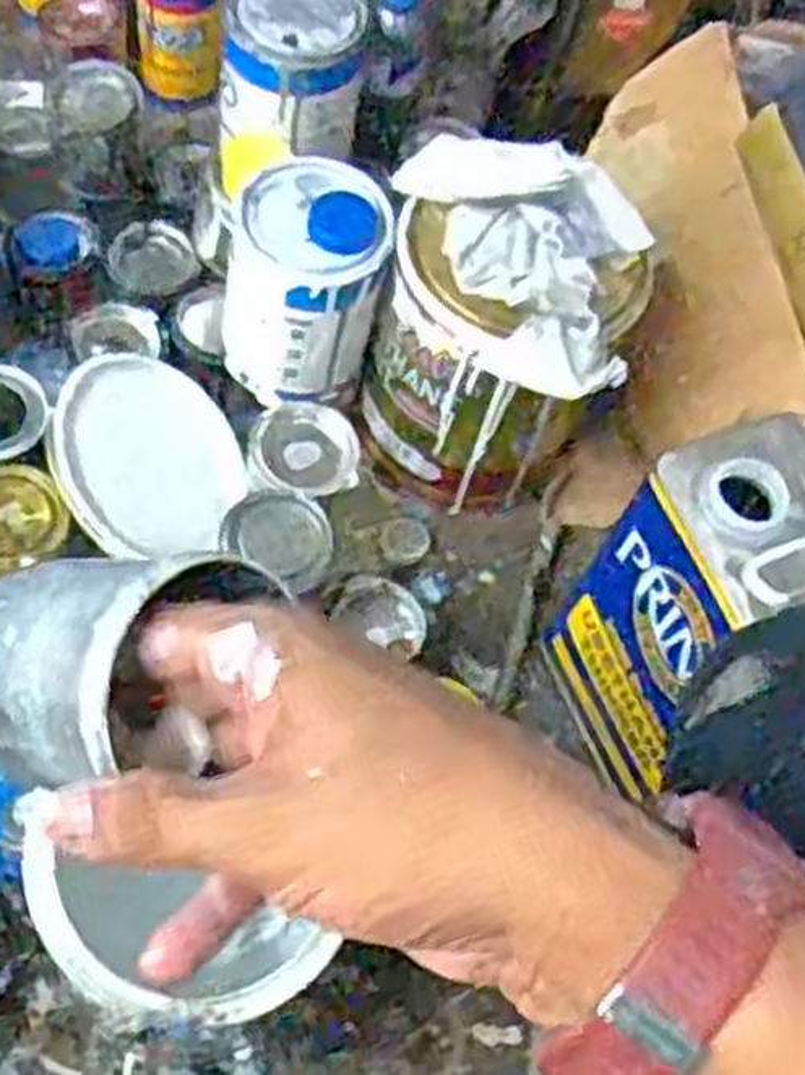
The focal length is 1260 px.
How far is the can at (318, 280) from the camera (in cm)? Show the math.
Edges: (320, 156), (296, 401)
Actual span ≈ 16.8 cm
Apparent span = √((320 - 296)² + (401 - 156)²) = 246 px
Depth = focal length · actual span / apparent span = 1260 · 16.8 / 246 = 86.0 cm
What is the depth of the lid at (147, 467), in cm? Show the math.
Edges: (46, 455), (243, 455)
Actual span ≈ 13.0 cm
Apparent span = 243 - 46 = 197 px
Depth = focal length · actual span / apparent span = 1260 · 13.0 / 197 = 83.1 cm
